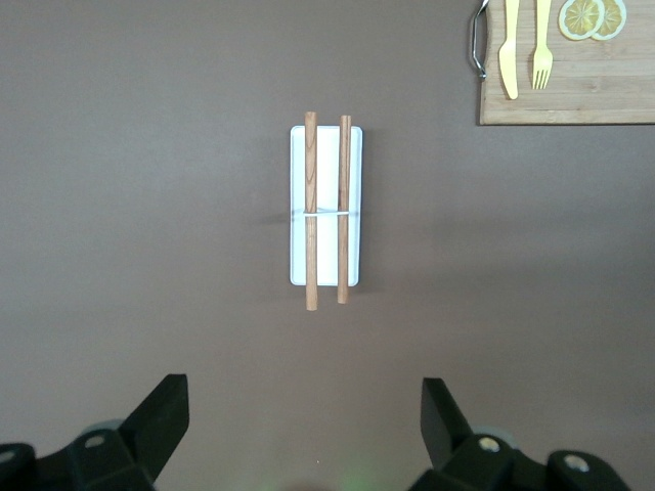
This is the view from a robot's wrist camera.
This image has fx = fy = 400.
Q1. Quick check: fingertips to the tray seen at column 325, row 205, along the approach axis, how far?
A1. 40.2 centimeters

Q2. From what the wrist cam shows, up or down to be dead-on the tray seen at column 325, row 205?
A2. up

